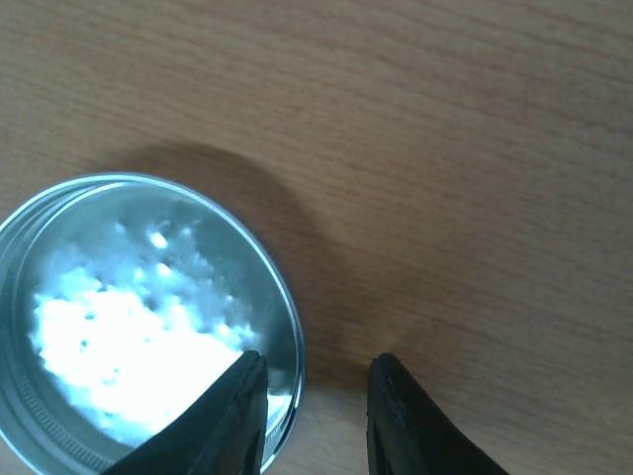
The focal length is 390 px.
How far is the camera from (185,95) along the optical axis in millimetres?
92

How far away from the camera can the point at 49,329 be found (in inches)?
4.06

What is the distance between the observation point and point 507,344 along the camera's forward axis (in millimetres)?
91

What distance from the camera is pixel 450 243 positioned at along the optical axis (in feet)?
0.29

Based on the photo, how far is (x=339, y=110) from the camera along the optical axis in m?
0.09

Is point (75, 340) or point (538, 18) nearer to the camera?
point (538, 18)

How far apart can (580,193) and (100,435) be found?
136 millimetres

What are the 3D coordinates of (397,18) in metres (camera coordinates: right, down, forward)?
(0.017, -0.048, 0.084)

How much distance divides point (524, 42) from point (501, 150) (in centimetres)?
2.3

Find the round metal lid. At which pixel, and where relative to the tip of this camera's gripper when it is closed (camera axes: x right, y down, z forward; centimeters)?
(129, 328), offset (-5.0, -1.0, 0.5)

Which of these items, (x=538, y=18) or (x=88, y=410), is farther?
(x=88, y=410)

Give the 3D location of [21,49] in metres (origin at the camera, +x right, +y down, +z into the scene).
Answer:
(-0.073, -0.046, 0.095)

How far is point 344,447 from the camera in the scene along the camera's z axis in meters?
0.10

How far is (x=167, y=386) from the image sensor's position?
3.99 inches

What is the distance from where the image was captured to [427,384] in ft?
0.31

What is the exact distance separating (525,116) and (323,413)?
8.5cm

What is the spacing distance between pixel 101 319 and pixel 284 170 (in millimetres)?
62
